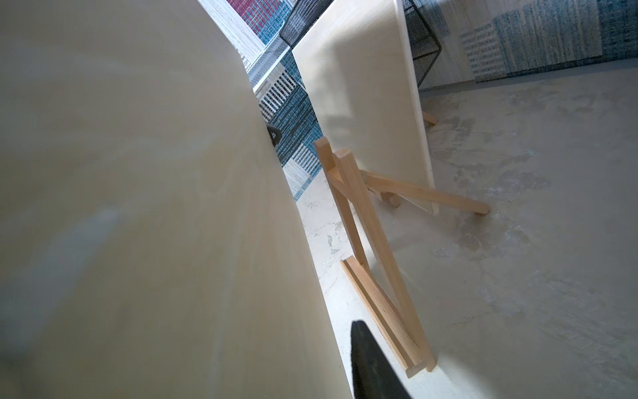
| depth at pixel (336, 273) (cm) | 49 |
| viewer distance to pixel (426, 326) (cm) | 31 |
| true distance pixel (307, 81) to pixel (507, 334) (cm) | 60 |
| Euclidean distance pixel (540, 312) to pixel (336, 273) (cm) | 32 |
